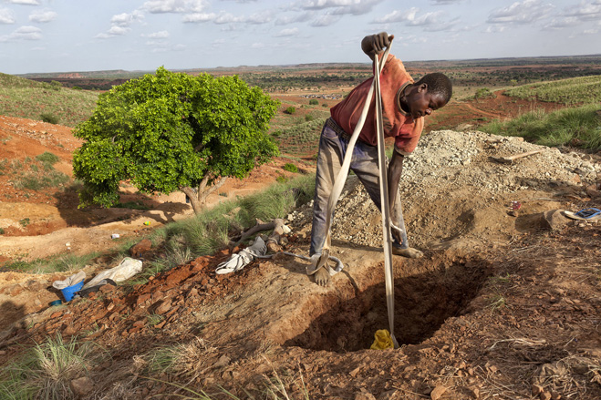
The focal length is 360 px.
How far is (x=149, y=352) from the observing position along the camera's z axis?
7.88 ft

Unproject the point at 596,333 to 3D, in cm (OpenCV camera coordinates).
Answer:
(154, 69, 186)

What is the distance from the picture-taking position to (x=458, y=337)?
210 centimetres

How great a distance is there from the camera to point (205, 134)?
911cm

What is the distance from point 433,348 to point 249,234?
3426mm

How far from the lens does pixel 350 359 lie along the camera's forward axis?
2.10 meters

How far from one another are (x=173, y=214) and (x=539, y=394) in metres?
12.5

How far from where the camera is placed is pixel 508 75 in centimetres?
7562

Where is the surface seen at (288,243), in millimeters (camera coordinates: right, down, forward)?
(-140, 518, 4242)

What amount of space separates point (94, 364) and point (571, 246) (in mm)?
3733

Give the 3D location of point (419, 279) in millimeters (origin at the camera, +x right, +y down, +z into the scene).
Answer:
(1089, 723, 3270)

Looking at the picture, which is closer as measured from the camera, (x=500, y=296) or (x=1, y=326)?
(x=500, y=296)

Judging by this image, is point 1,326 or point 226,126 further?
point 226,126

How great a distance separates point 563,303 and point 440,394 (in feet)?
3.72

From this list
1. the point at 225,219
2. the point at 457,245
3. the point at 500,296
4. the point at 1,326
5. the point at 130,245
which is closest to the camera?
the point at 500,296

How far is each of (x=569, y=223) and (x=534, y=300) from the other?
55.5 inches

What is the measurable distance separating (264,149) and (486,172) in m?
6.88

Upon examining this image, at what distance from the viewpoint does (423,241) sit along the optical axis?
3.78m

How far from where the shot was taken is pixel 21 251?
9.28 meters

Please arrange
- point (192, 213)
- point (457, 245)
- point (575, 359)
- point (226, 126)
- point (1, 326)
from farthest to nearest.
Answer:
1. point (192, 213)
2. point (226, 126)
3. point (1, 326)
4. point (457, 245)
5. point (575, 359)

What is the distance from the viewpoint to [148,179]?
859cm

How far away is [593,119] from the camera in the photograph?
22.8 feet

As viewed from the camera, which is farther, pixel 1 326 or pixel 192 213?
pixel 192 213
